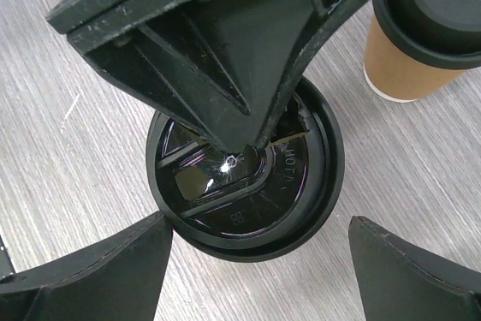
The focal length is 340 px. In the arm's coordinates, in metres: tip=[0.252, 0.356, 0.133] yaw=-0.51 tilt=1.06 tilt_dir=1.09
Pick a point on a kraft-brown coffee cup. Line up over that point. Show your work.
Kraft-brown coffee cup: pixel (421, 46)
Going straight down, the gripper lands at: (259, 224)
Error right in the image ~ 0.084 m
Error up in the image ~ 0.095 m
Image right, in the arm's axes = (cos(yaw), sin(yaw)) = (cos(-0.51), sin(-0.51)) = (0.873, -0.488)
Image up, in the arm's axes = (-sin(yaw), cos(yaw)) = (0.488, 0.873)
Move = error right * image right + error up * image up = 0.084 * (0.873, -0.488) + 0.095 * (0.488, 0.873) = (0.120, 0.042) m
Goal = tip + move = (0.252, 0.356) + (0.120, 0.042) = (0.372, 0.398) m
Distance to move = sqrt(0.120**2 + 0.042**2) = 0.127 m
Lined up already (within 0.02 m)? 0.127 >= 0.02, so no
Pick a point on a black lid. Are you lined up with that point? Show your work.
Black lid: pixel (466, 20)
Going straight down, the gripper lands at: (259, 224)
Error right in the image ~ 0.103 m
Error up in the image ~ 0.101 m
Image right, in the arm's axes = (cos(yaw), sin(yaw)) = (cos(-0.51), sin(-0.51)) = (0.873, -0.488)
Image up, in the arm's axes = (-sin(yaw), cos(yaw)) = (0.488, 0.873)
Move = error right * image right + error up * image up = 0.103 * (0.873, -0.488) + 0.101 * (0.488, 0.873) = (0.139, 0.038) m
Goal = tip + move = (0.252, 0.356) + (0.139, 0.038) = (0.391, 0.394) m
Distance to move = sqrt(0.139**2 + 0.038**2) = 0.144 m
Lined up (within 0.02 m)? 0.144 >= 0.02, so no
